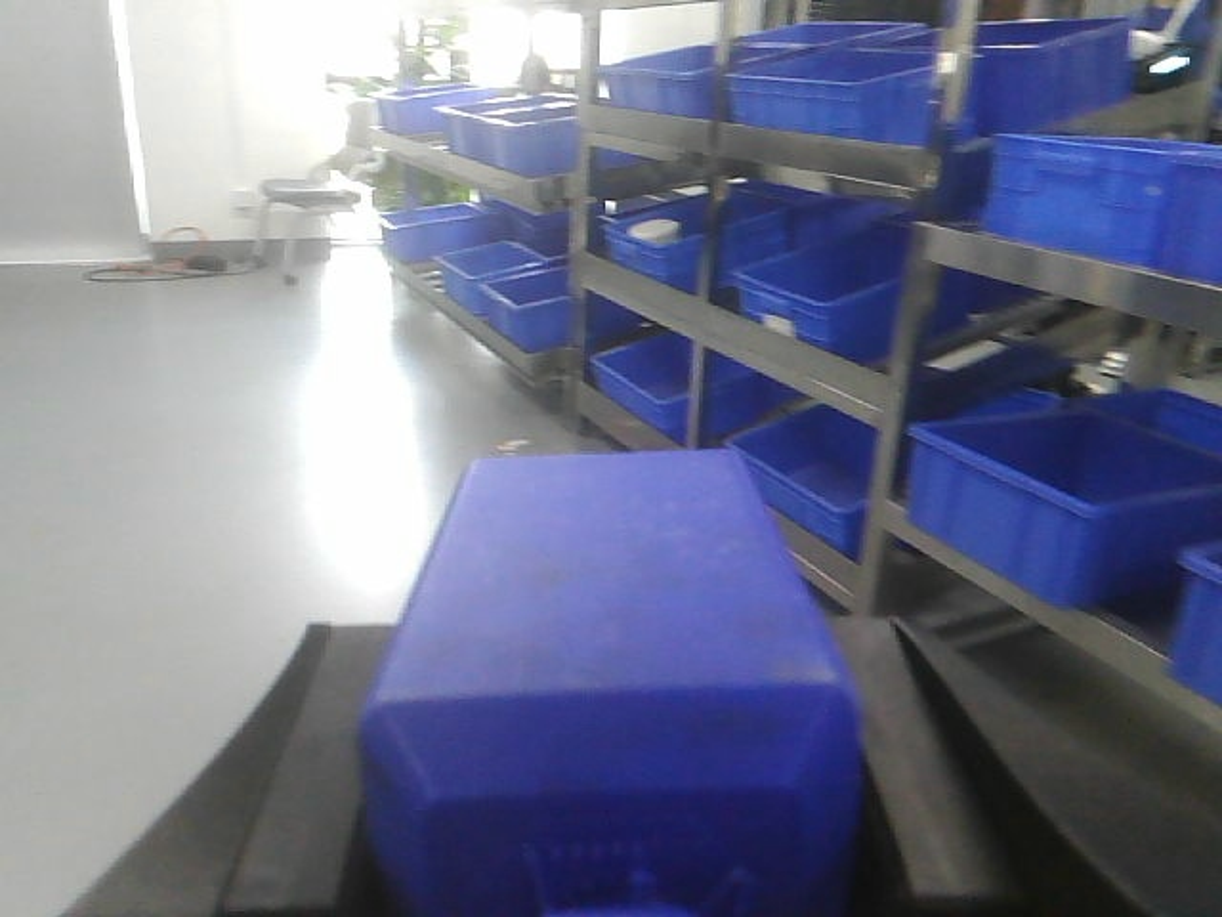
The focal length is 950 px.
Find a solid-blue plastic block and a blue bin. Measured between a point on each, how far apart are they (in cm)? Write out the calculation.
Solid-blue plastic block: at (613, 705), depth ≈ 7.9 cm
Blue bin: at (1075, 505), depth ≈ 131.7 cm
Difference in the image plane ≈ 64.8 cm
Depth difference = 131.7 − 7.9 = 123.8 cm
Total distance = √(difference in the image plane² + depth difference²) = √(64.8² + 123.8²) = 139.7 cm
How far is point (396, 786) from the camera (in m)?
0.077
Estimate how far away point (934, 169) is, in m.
1.526
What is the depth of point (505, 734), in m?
0.078
